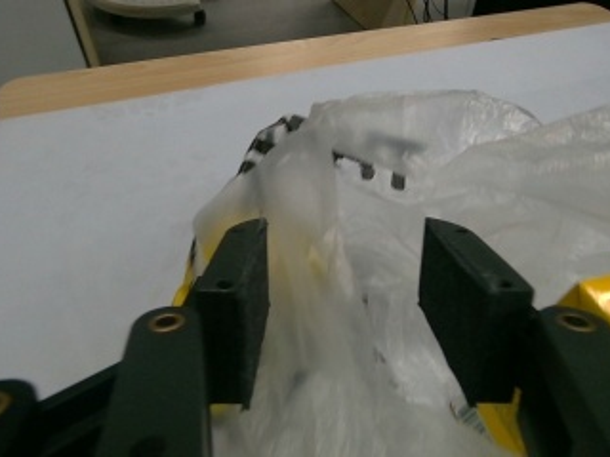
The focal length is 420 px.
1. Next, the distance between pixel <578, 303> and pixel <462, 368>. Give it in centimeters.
Approx. 6.0 centimeters
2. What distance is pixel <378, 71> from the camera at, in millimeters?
Approx. 401 millimeters
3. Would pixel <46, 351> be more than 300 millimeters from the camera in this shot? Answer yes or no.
No
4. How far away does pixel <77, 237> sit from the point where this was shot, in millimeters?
Approx. 246 millimeters
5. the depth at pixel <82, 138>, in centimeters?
Approx. 30.5 centimeters
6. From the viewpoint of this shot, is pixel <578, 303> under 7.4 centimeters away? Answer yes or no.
No
